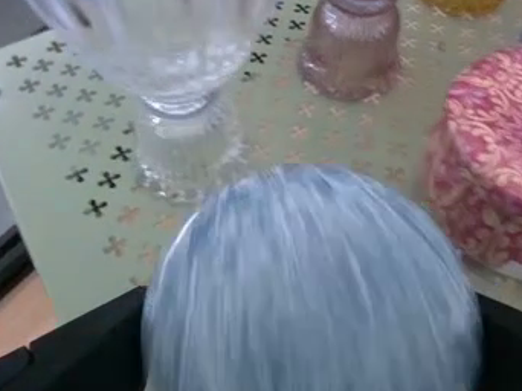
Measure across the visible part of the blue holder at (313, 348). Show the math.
True span ≈ 6.2 cm
Edges: (142, 329), (480, 329)
Span in the image = 480 − 142 = 338 px
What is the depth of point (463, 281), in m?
0.092
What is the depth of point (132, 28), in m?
0.098
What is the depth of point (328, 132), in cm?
17.1
